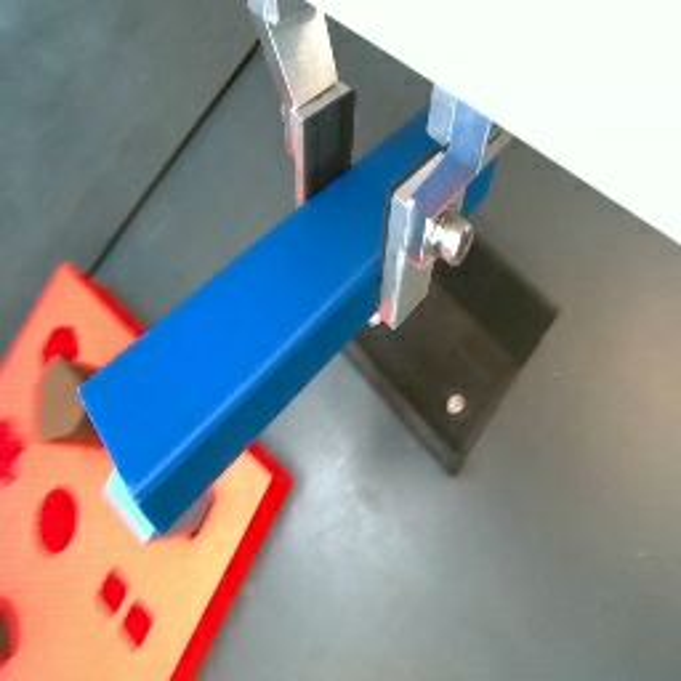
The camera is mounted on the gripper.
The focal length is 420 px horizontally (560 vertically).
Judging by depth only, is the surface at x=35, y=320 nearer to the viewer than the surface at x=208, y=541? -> No
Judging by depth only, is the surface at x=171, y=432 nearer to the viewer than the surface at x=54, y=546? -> Yes
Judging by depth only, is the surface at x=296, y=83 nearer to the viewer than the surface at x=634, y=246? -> Yes
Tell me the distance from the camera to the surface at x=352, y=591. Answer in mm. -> Approx. 295 mm
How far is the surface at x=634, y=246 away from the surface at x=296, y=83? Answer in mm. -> Approx. 280 mm
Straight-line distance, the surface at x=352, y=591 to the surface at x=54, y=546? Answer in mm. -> Approx. 220 mm
